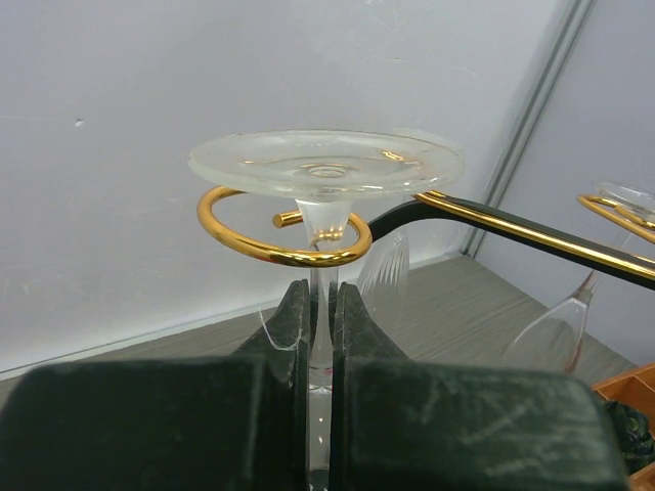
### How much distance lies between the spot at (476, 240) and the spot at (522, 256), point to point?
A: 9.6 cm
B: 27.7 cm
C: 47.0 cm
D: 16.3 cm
A

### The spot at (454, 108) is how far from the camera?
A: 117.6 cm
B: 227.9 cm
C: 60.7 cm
C

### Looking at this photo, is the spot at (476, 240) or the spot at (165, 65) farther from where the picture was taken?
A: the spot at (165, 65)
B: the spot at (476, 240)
B

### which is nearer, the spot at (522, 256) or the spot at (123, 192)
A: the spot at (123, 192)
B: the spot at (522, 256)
A

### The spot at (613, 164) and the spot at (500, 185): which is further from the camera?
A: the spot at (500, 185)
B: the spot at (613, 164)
A

